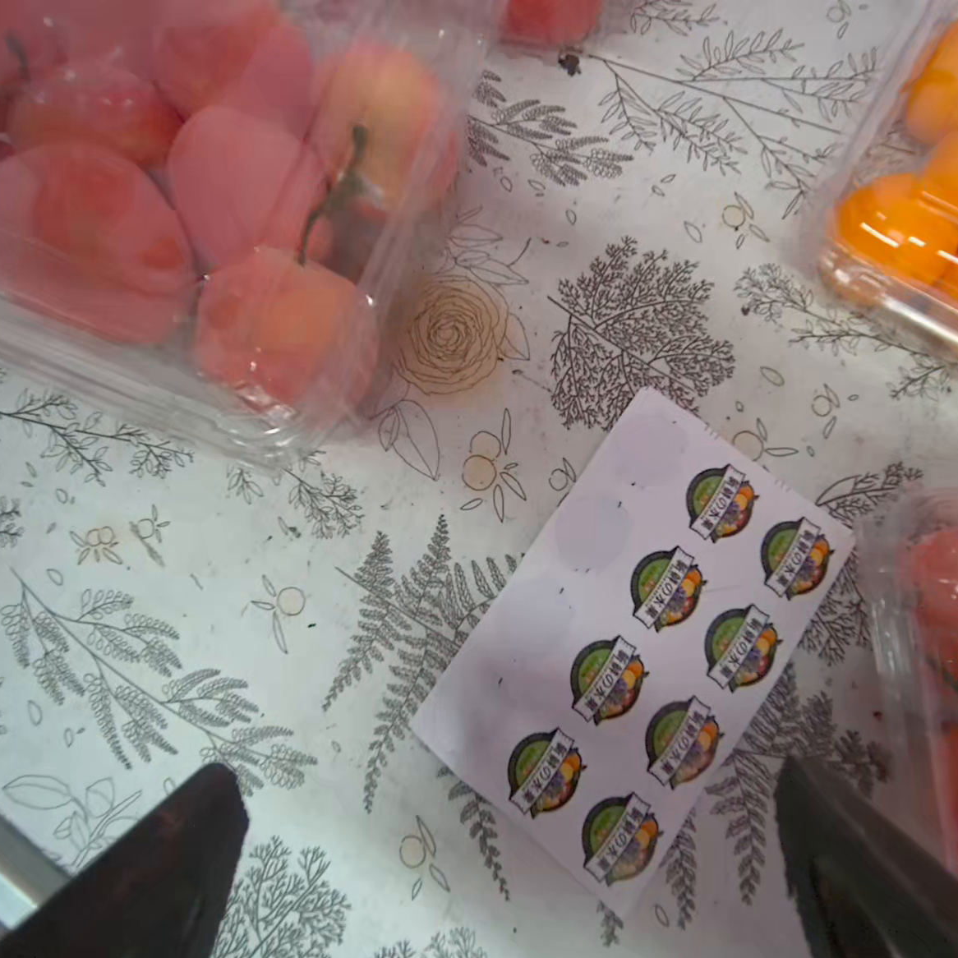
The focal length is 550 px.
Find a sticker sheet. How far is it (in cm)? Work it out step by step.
Pixel: (607, 683)
Opposite edges: (516, 822), (760, 468)
Apparent size = √((760 − 516)² + (822 − 468)²) = 430 px
Real size ≈ 11.8 cm
Depth = focal length × real size ÷ apparent size = 550 × 11.8 ÷ 430 = 15.1 cm
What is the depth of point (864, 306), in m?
0.174
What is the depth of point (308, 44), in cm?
15.0
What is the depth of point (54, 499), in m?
0.176
